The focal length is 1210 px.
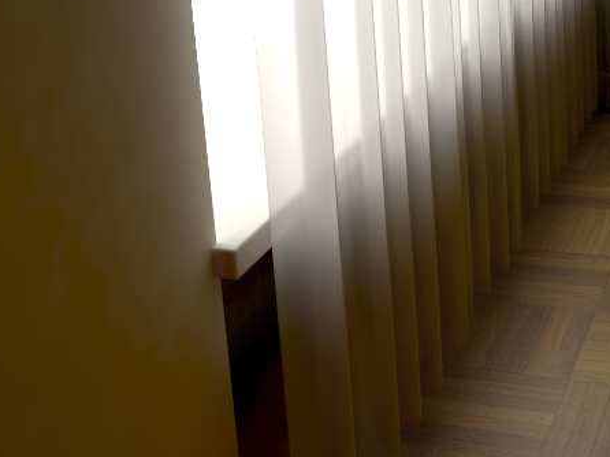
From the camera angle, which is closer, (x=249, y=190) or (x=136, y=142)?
(x=136, y=142)

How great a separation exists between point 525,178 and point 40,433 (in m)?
1.69

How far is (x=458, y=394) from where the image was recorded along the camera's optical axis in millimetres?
2051

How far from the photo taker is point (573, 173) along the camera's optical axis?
2988mm

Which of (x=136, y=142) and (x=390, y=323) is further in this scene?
(x=390, y=323)

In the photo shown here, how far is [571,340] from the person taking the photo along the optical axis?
219 cm

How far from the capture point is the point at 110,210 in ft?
4.07

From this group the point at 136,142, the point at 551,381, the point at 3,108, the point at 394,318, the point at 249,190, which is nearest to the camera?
the point at 3,108

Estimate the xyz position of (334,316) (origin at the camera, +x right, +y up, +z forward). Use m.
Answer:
(0.04, -0.11, 1.54)

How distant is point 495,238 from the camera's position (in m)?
2.36

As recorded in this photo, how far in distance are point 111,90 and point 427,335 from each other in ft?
2.91

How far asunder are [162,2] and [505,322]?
3.90 ft

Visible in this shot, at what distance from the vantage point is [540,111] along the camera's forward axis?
8.85ft

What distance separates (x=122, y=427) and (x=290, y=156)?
370mm

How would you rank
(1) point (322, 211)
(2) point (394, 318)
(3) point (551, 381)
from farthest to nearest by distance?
(3) point (551, 381) → (2) point (394, 318) → (1) point (322, 211)

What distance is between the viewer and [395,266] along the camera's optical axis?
5.92ft

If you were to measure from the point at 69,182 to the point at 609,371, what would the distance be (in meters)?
1.21

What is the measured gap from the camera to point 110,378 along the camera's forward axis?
1270mm

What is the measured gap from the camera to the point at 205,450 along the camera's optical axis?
149 cm

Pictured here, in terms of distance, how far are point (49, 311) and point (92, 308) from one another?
7cm

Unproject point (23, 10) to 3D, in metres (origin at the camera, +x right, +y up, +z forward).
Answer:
(-0.25, 0.20, 1.07)

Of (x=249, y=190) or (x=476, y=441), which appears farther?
(x=476, y=441)

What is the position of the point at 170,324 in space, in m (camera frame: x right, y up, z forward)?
(-0.15, -0.11, 1.38)
